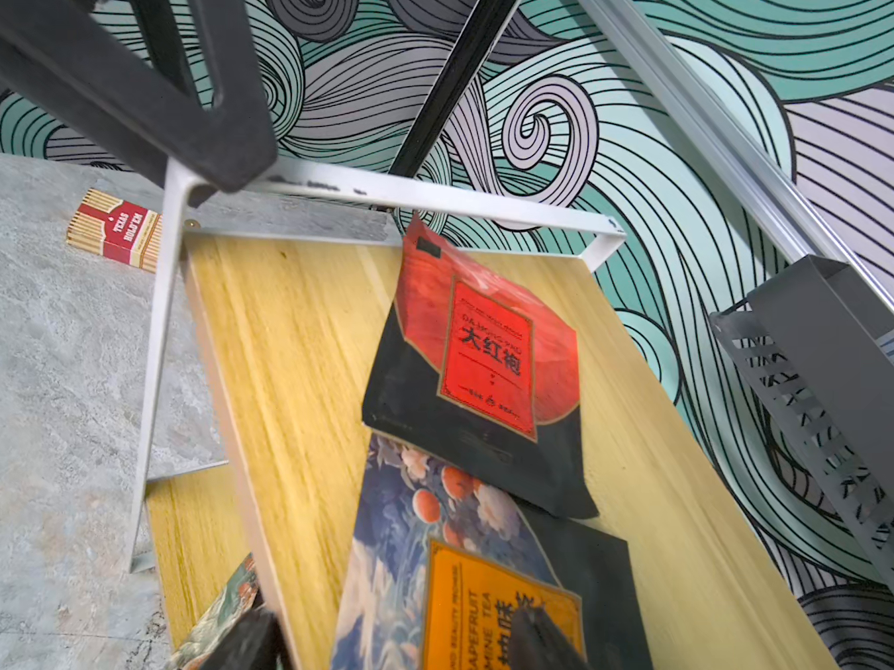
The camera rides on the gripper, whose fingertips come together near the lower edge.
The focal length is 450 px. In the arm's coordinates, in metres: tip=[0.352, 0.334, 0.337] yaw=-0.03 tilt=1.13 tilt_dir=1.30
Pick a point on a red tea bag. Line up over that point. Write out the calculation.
Red tea bag: pixel (487, 358)
Where the gripper would land: (387, 633)
Gap right in the image ≈ 0.035 m
Gap up in the image ≈ 0.078 m
Image right, in the arm's axes = (cos(yaw), sin(yaw)) = (cos(-0.03), sin(-0.03)) = (1.000, -0.030)
Image up, in the arm's axes = (-sin(yaw), cos(yaw)) = (0.030, 1.000)
Move = gap right × image right + gap up × image up = 0.035 × (1.000, -0.030) + 0.078 × (0.030, 1.000) = (0.037, 0.077) m
Target = tip + move = (0.352, 0.334) + (0.037, 0.077) = (0.389, 0.411) m
Length of the move = √(0.037² + 0.077²) = 0.085 m
Already lined up (within 0.02 m)? 0.085 ≥ 0.02, so no
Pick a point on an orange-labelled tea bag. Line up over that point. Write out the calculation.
Orange-labelled tea bag: pixel (487, 647)
Where the gripper would land: (387, 633)
Gap right in the image ≈ 0.024 m
Gap up in the image ≈ -0.001 m
Image right, in the arm's axes = (cos(yaw), sin(yaw)) = (cos(-0.03), sin(-0.03)) = (1.000, -0.030)
Image up, in the arm's axes = (-sin(yaw), cos(yaw)) = (0.030, 1.000)
Move = gap right × image right + gap up × image up = 0.024 × (1.000, -0.030) + (-0.001) × (0.030, 1.000) = (0.024, -0.002) m
Target = tip + move = (0.352, 0.334) + (0.024, -0.002) = (0.376, 0.332) m
Length of the move = √(0.024² + (-0.002)²) = 0.024 m
Already lined up (within 0.02 m)? 0.024 ≥ 0.02, so no
